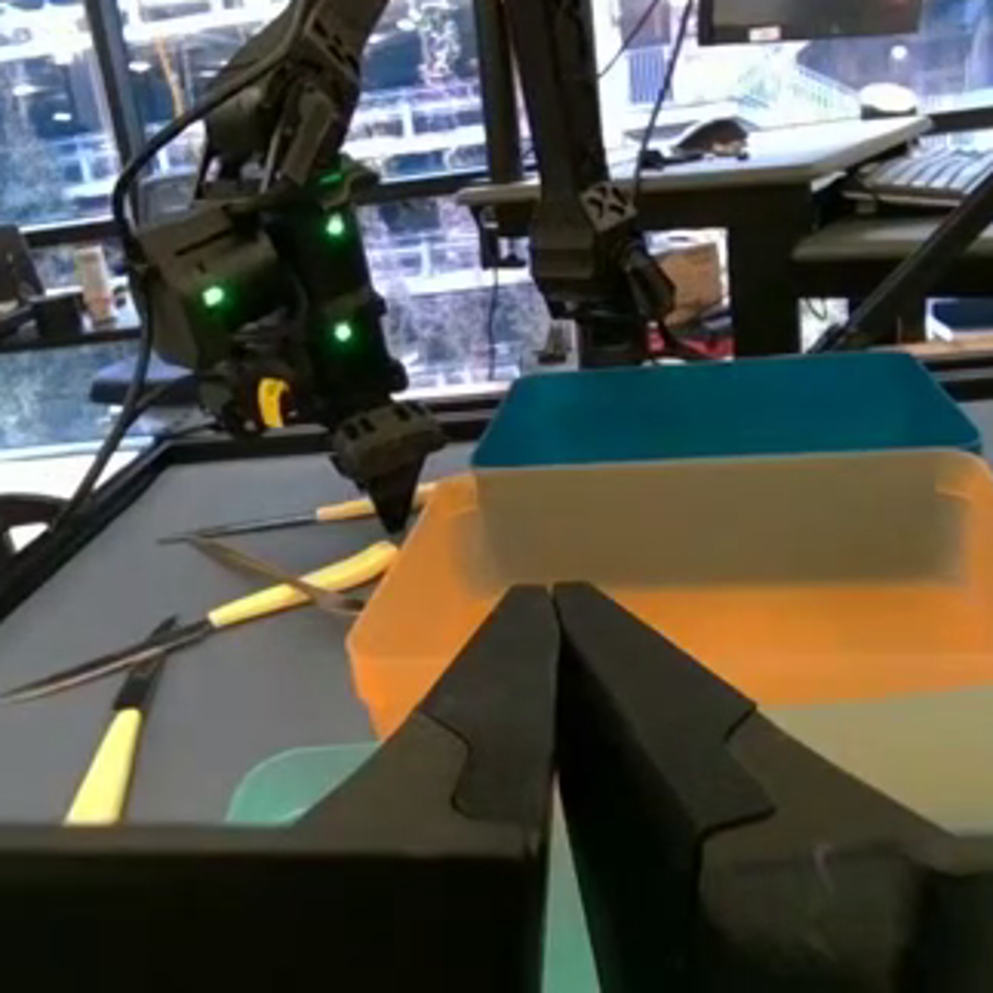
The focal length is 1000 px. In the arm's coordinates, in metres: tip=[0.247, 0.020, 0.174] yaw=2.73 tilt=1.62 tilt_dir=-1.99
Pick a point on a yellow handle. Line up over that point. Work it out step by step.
Yellow handle: at (342, 579)
Spot straight below the gripper: below the picture
Offset right in the picture ≈ -0.090 m
Offset up in the picture ≈ 0.403 m
Picture right, in the arm's axes = (cos(yaw), sin(yaw)) = (cos(2.73), sin(2.73)) = (-0.916, 0.400)
Picture up, in the arm's axes = (-sin(yaw), cos(yaw)) = (-0.400, -0.916)
Move = offset right * picture right + offset up * picture up = -0.090 * (-0.916, 0.400) + 0.403 * (-0.400, -0.916) = (-0.079, -0.405) m
Target = tip + move = (0.247, 0.020) + (-0.079, -0.405) = (0.168, -0.385) m
Distance to move = sqrt((-0.079)^2 + (-0.405)^2) = 0.413 m
Lined up before moving (within 0.02 m)? 0.413 >= 0.02, so no
